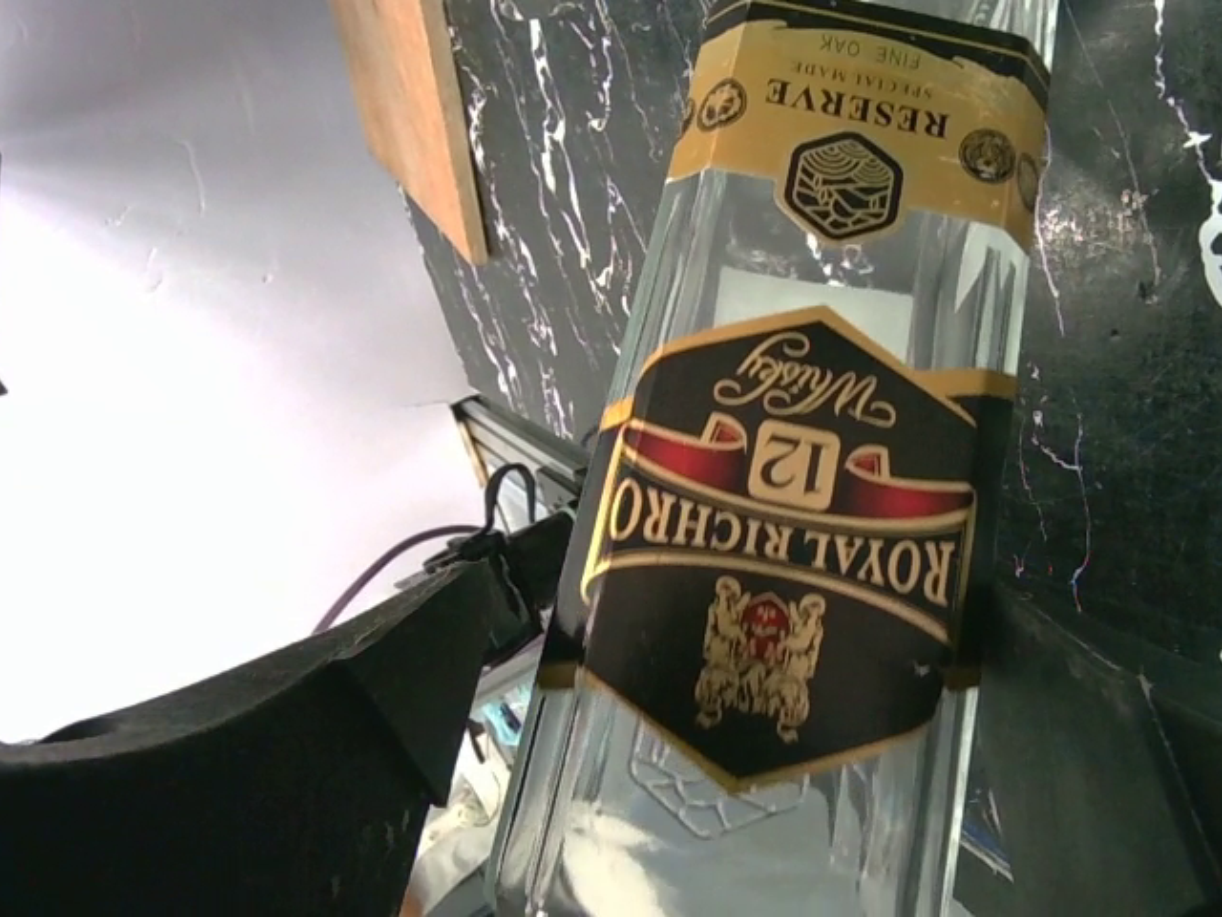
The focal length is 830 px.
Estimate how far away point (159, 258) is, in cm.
67.8
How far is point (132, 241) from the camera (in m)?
0.665
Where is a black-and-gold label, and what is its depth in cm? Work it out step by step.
Position in the image: (869, 104)
Opposite edges: (690, 91), (1041, 161)
Apparent span = sqrt((1041 - 690)**2 + (161 - 91)**2) = 358 px
True span ~ 5.8 cm
Distance = focal length * true span / apparent span = 830 * 5.8 / 358 = 13.4 cm
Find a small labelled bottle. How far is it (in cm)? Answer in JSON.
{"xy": [739, 774], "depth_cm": 10.9}
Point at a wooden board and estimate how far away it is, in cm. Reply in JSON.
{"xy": [424, 94], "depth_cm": 51.9}
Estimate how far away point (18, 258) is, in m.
0.629
